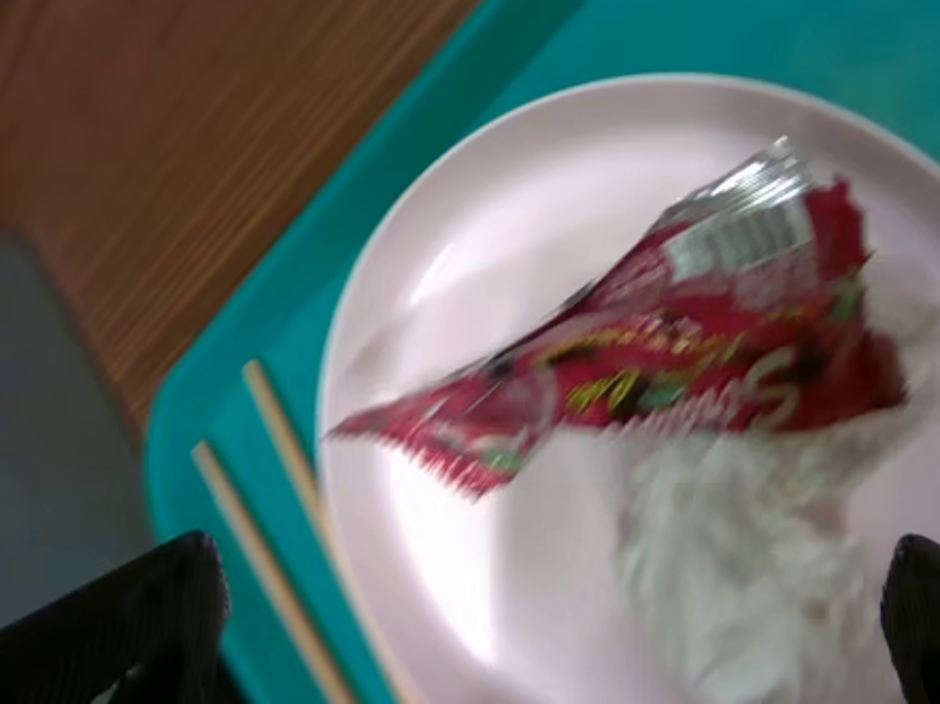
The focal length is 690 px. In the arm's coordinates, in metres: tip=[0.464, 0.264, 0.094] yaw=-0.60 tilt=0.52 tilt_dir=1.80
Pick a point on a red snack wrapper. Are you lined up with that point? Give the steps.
Red snack wrapper: pixel (715, 341)
Going straight down, the gripper lands at: (684, 432)
Error right in the picture: about 0.011 m
Error up in the picture: about 0.026 m
Picture right, in the arm's axes = (cos(yaw), sin(yaw)) = (cos(-0.60), sin(-0.60)) = (0.825, -0.565)
Picture up, in the arm's axes = (-sin(yaw), cos(yaw)) = (0.565, 0.825)
Move = error right * picture right + error up * picture up = 0.011 * (0.825, -0.565) + 0.026 * (0.565, 0.825) = (0.024, 0.015) m
New position = tip + move = (0.464, 0.264) + (0.024, 0.015) = (0.488, 0.279) m
Distance to move = sqrt(0.024^2 + 0.015^2) = 0.028 m
Lined up (within 0.02 m)? 0.028 >= 0.02, so no
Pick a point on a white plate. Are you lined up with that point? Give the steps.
White plate: pixel (498, 617)
Going straight down, the gripper lands at: (684, 432)
Error right in the picture: about -0.053 m
Error up in the picture: about -0.061 m
Picture right, in the arm's axes = (cos(yaw), sin(yaw)) = (cos(-0.60), sin(-0.60)) = (0.825, -0.565)
Picture up, in the arm's axes = (-sin(yaw), cos(yaw)) = (0.565, 0.825)
Move = error right * picture right + error up * picture up = -0.053 * (0.825, -0.565) + (-0.061) * (0.565, 0.825) = (-0.078, -0.020) m
New position = tip + move = (0.464, 0.264) + (-0.078, -0.020) = (0.386, 0.244) m
Distance to move = sqrt((-0.078)^2 + (-0.020)^2) = 0.081 m
Lined up (within 0.02 m)? 0.081 >= 0.02, so no
